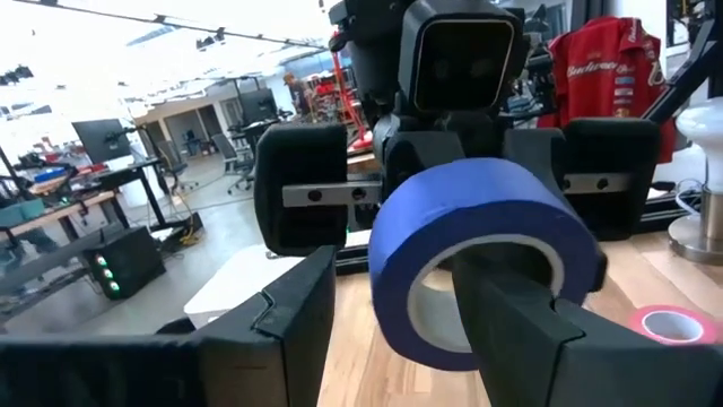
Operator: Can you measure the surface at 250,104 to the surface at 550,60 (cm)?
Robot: Approximately 442.3 cm.
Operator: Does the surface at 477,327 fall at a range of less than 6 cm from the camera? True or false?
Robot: False
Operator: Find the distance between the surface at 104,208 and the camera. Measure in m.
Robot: Looks like 3.566 m.
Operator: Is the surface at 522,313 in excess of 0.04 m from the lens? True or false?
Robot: True
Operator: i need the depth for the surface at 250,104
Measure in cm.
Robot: Estimated at 506.1 cm.
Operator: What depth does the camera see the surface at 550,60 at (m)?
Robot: The camera is 1.372 m from the surface at 550,60.
